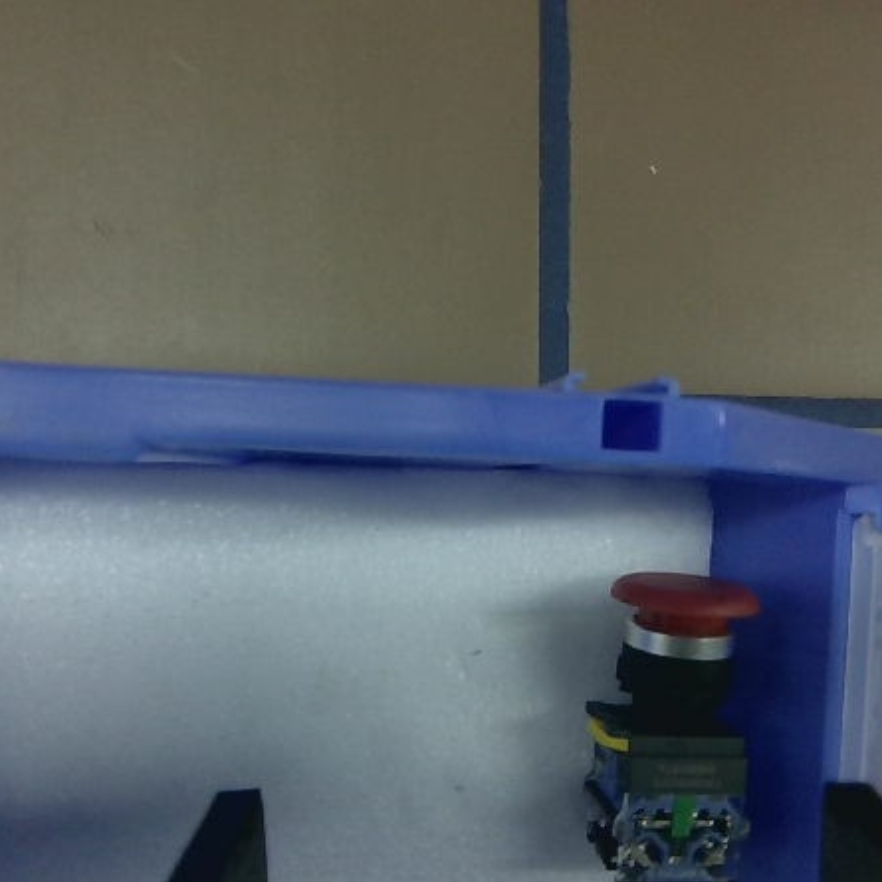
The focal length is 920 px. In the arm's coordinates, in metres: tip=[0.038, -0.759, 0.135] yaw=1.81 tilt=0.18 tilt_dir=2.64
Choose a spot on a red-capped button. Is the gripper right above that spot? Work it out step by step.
Red-capped button: at (676, 603)
Where the gripper would land: (467, 688)
Offset right in the image ~ 0.050 m
Offset up in the image ~ 0.027 m
Image right, in the arm's axes = (cos(yaw), sin(yaw)) = (cos(1.81), sin(1.81)) = (-0.237, 0.972)
Image up, in the arm's axes = (-sin(yaw), cos(yaw)) = (-0.972, -0.237)
Move = offset right * image right + offset up * image up = 0.050 * (-0.237, 0.972) + 0.027 * (-0.972, -0.237) = (-0.038, 0.042) m
Target = tip + move = (0.038, -0.759) + (-0.038, 0.042) = (0.000, -0.717) m
Length of the move = sqrt((-0.038)**2 + 0.042**2) = 0.057 m
Lined up (within 0.02 m)? 0.057 >= 0.02, so no
